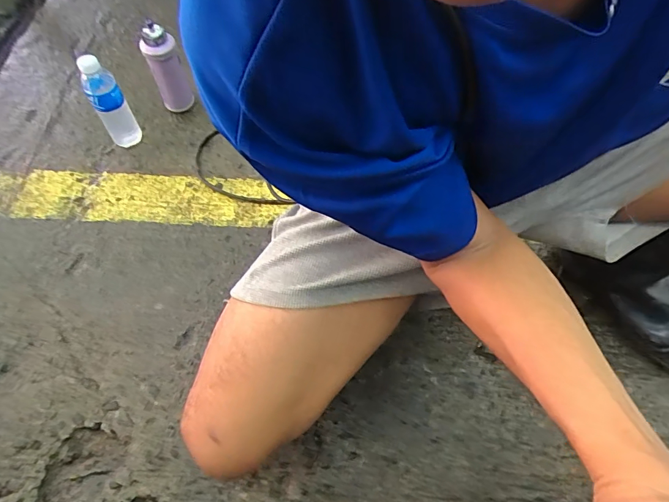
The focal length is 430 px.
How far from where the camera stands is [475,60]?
8.17 inches

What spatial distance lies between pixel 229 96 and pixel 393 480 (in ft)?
1.726

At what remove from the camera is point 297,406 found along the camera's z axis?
449 millimetres

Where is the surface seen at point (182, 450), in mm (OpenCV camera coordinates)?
(-201, 263, 563)

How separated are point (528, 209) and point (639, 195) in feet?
0.365

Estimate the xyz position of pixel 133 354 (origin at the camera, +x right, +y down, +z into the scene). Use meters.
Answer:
(-0.293, 0.151, 0.622)

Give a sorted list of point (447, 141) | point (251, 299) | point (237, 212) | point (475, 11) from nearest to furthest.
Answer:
1. point (475, 11)
2. point (447, 141)
3. point (251, 299)
4. point (237, 212)

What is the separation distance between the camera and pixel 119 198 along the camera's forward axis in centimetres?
76.2

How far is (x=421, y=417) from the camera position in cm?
59.2

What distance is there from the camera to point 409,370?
622 millimetres

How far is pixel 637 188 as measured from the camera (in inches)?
16.67

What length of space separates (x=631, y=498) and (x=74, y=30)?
1.263 meters

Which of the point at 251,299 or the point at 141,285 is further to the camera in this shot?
the point at 141,285

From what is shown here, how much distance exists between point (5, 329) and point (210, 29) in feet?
2.126

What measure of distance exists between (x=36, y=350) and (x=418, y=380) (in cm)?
55.2

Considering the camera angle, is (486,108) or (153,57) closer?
(486,108)

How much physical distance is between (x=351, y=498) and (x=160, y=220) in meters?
0.528

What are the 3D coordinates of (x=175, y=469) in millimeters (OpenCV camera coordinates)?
(-204, 282, 550)

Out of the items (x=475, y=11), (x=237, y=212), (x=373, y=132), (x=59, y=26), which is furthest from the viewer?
(x=59, y=26)

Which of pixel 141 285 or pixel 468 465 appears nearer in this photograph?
pixel 468 465

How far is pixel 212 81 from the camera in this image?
0.215 m

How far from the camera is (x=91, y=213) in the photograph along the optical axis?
0.742 m

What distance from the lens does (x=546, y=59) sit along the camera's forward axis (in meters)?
0.216
